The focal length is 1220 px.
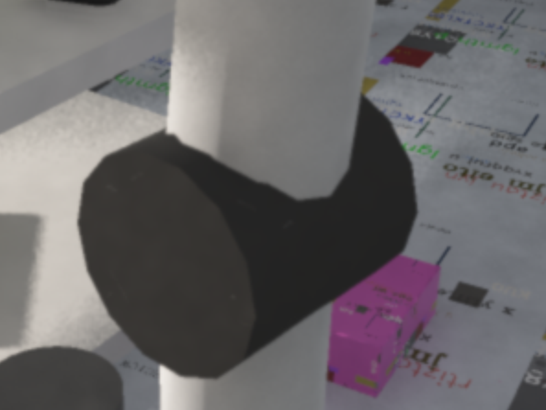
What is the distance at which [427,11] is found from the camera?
0.995m

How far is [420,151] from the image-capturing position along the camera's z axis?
780 millimetres

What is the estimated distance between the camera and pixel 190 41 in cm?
27.5

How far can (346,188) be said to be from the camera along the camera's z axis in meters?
0.301

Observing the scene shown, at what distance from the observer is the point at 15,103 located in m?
0.458
